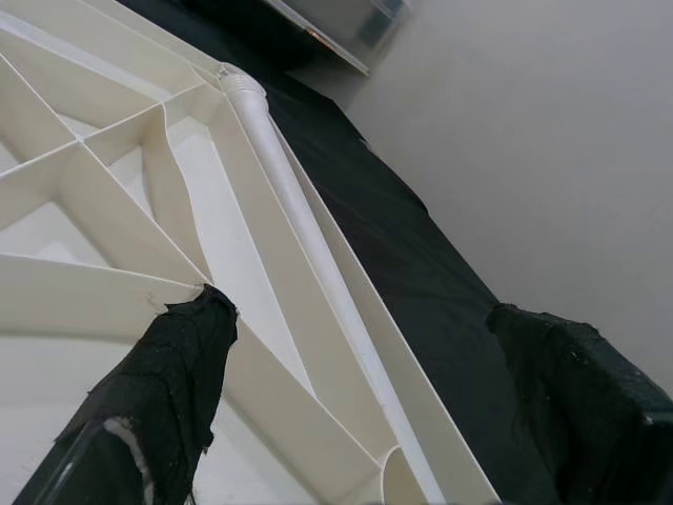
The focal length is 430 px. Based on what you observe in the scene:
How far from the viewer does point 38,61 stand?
0.215m

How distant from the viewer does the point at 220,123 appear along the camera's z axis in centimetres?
31.2

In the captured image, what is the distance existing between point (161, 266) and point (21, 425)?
0.069m

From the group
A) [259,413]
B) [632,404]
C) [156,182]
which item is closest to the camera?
[632,404]

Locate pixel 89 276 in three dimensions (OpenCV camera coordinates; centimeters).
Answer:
(-8.4, 0.8, 14.0)

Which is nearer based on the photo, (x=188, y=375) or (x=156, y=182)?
(x=188, y=375)

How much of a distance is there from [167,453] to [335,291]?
0.491ft

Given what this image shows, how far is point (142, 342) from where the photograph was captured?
2.89 inches

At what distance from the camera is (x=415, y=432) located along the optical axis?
0.179m

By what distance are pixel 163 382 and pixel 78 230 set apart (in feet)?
0.450

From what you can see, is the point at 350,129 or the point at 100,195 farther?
the point at 350,129

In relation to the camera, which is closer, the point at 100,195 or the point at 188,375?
the point at 188,375

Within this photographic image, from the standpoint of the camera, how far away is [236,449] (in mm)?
151

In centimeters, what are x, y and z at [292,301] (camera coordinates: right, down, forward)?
(-2.6, 2.5, 21.8)

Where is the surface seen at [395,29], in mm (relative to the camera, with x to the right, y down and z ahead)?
(95, -405, 775)

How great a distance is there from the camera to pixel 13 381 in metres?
0.122

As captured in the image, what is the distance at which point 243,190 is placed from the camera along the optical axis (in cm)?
27.1

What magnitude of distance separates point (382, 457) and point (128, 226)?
0.136 meters

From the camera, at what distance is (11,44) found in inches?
8.16

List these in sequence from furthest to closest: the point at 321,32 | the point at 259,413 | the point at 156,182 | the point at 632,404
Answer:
1. the point at 321,32
2. the point at 156,182
3. the point at 259,413
4. the point at 632,404

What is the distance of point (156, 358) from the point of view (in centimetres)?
6.9

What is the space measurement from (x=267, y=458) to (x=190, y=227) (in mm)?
104

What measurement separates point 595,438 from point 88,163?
188 millimetres
